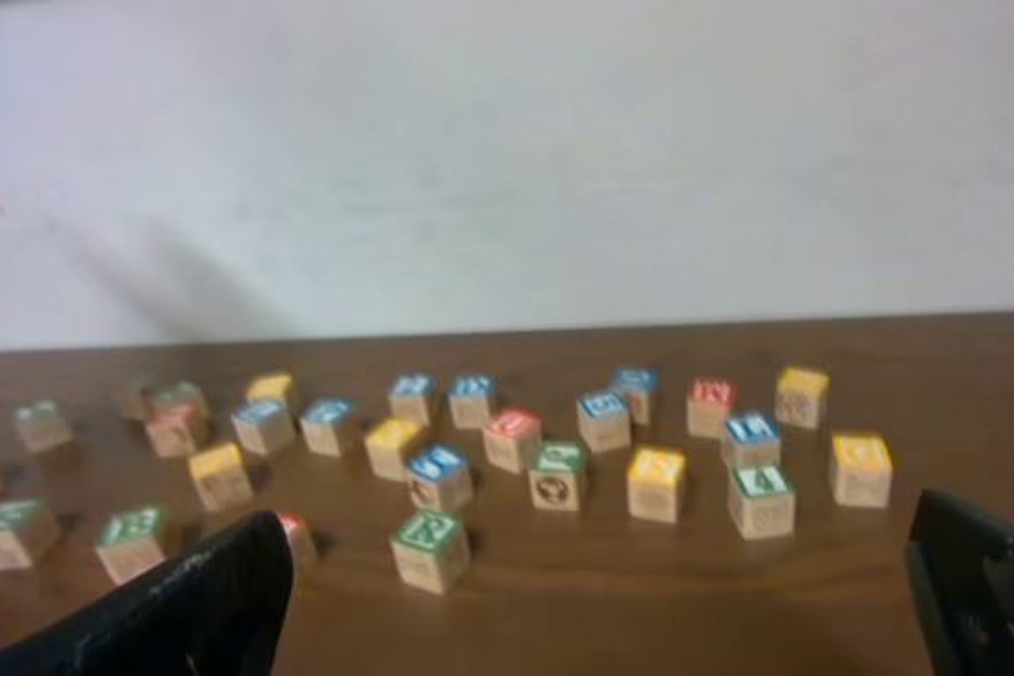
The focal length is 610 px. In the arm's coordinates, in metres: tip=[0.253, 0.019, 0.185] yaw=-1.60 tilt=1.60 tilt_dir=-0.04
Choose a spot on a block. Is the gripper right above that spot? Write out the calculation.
Block: at (430, 547)
Where the gripper would land: below the picture
Error right in the picture ≈ -0.096 m
Error up in the picture ≈ 0.183 m
Picture right, in the arm's axes = (cos(yaw), sin(yaw)) = (cos(-1.60), sin(-1.60)) = (-0.029, -1.000)
Picture up, in the arm's axes = (-sin(yaw), cos(yaw)) = (1.000, -0.029)
Move = error right * picture right + error up * picture up = -0.096 * (-0.029, -1.000) + 0.183 * (1.000, -0.029) = (0.186, 0.091) m
New position = tip + move = (0.253, 0.019) + (0.186, 0.091) = (0.439, 0.110) m
Distance to move = sqrt(0.186^2 + 0.091^2) = 0.207 m
Lined up (within 0.02 m)? 0.207 >= 0.02, so no
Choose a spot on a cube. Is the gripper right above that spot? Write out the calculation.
Cube: at (860, 462)
Where the gripper would land: below the picture
Error right in the picture ≈ 0.152 m
Error up in the picture ≈ 0.233 m
Picture right, in the arm's axes = (cos(yaw), sin(yaw)) = (cos(-1.60), sin(-1.60)) = (-0.029, -1.000)
Picture up, in the arm's axes = (-sin(yaw), cos(yaw)) = (1.000, -0.029)
Move = error right * picture right + error up * picture up = 0.152 * (-0.029, -1.000) + 0.233 * (1.000, -0.029) = (0.229, -0.159) m
New position = tip + move = (0.253, 0.019) + (0.229, -0.159) = (0.482, -0.140) m
Distance to move = sqrt(0.229^2 + (-0.159)^2) = 0.279 m
Lined up (within 0.02 m)? 0.279 >= 0.02, so no
